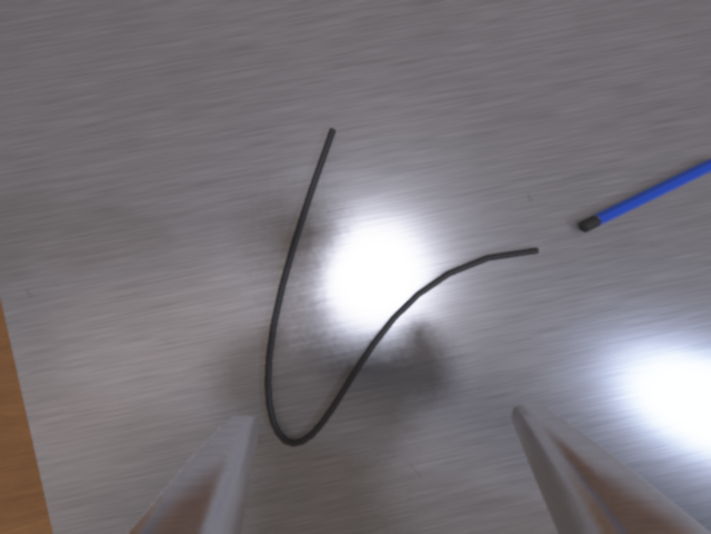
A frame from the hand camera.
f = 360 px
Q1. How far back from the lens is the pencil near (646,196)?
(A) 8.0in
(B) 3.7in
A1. (A) 8.0in

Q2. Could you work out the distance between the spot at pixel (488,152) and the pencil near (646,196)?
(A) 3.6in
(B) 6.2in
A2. (A) 3.6in

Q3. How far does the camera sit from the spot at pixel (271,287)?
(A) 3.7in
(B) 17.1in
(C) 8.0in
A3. (C) 8.0in

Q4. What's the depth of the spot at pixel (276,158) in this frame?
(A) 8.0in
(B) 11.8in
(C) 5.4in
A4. (A) 8.0in

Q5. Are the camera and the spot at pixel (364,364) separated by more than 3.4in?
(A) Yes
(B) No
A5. (A) Yes

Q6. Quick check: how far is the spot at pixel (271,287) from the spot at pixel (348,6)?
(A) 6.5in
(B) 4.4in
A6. (A) 6.5in

